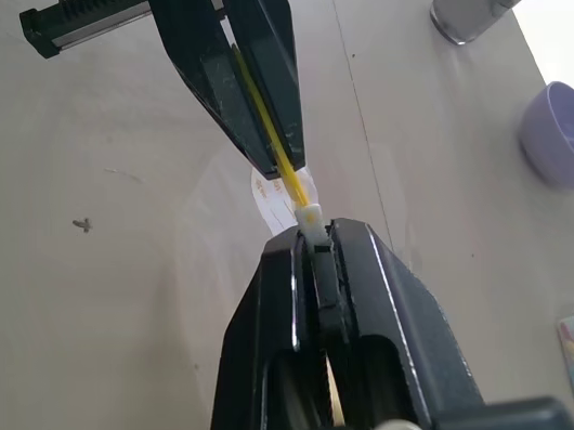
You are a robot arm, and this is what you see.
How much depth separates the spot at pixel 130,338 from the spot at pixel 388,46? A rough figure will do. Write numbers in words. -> two hundred sixty millimetres
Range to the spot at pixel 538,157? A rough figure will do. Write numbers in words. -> four hundred ninety-six millimetres
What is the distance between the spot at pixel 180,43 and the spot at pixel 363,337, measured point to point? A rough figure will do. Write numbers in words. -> ninety-six millimetres
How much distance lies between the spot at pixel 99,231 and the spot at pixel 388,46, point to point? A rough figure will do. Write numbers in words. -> three hundred seventy-five millimetres
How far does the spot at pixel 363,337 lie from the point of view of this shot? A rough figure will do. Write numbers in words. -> sixty-two millimetres
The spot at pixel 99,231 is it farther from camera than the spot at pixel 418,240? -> no
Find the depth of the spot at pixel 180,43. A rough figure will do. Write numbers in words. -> one hundred eighteen millimetres
